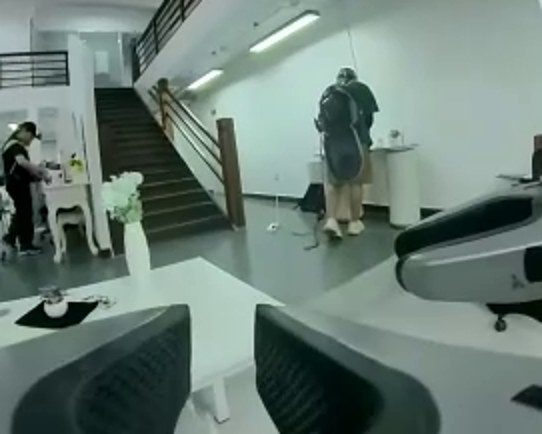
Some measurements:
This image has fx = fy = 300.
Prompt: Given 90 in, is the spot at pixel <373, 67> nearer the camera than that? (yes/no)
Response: No

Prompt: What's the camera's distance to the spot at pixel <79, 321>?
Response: ~70.1 cm

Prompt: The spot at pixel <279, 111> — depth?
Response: ~419.4 cm

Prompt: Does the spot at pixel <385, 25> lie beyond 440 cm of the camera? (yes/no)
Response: No

